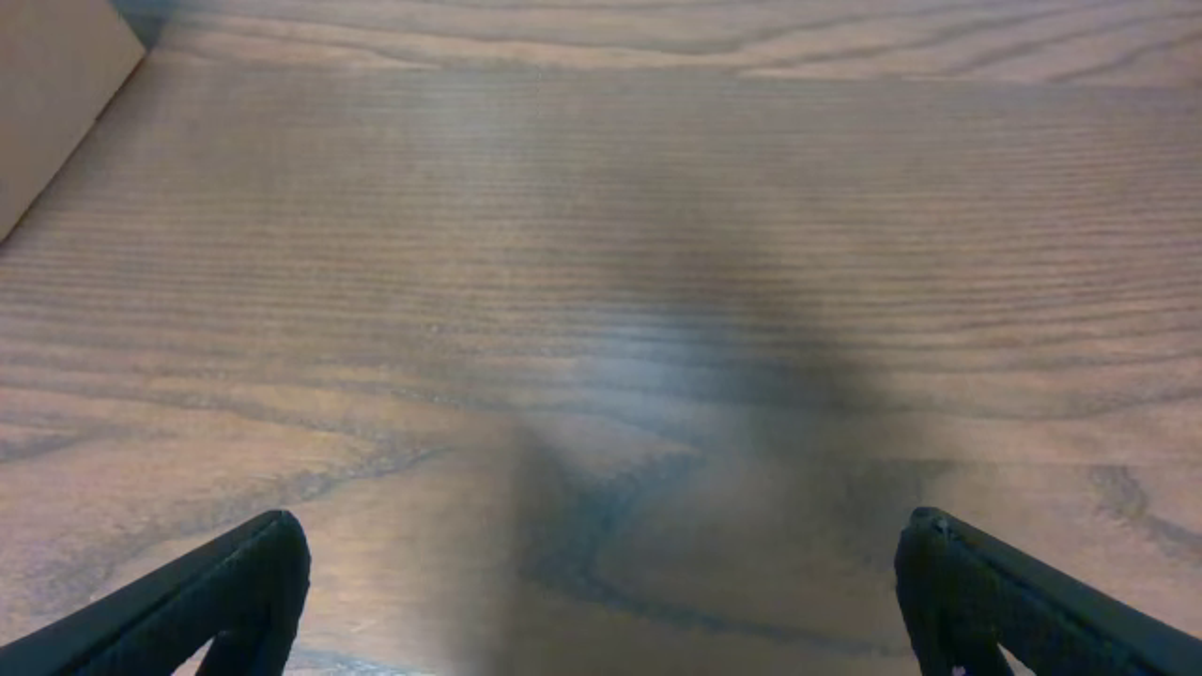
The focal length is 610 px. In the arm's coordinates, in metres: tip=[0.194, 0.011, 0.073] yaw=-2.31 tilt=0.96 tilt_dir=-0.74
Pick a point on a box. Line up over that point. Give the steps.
Box: pixel (68, 44)
Where the gripper would land: (594, 618)
Gap right in the image ≈ -0.223 m
Gap up in the image ≈ 0.216 m
Image right, in the arm's axes = (cos(yaw), sin(yaw)) = (cos(-2.31), sin(-2.31)) = (-0.674, -0.739)
Image up, in the arm's axes = (-sin(yaw), cos(yaw)) = (0.739, -0.674)
Move = gap right × image right + gap up × image up = -0.223 × (-0.674, -0.739) + 0.216 × (0.739, -0.674) = (0.310, 0.019) m
Target = tip + move = (0.194, 0.011) + (0.310, 0.019) = (0.504, 0.030) m
Length of the move = √(0.310² + 0.019²) = 0.311 m
Already lined up (within 0.02 m)? 0.311 ≥ 0.02, so no
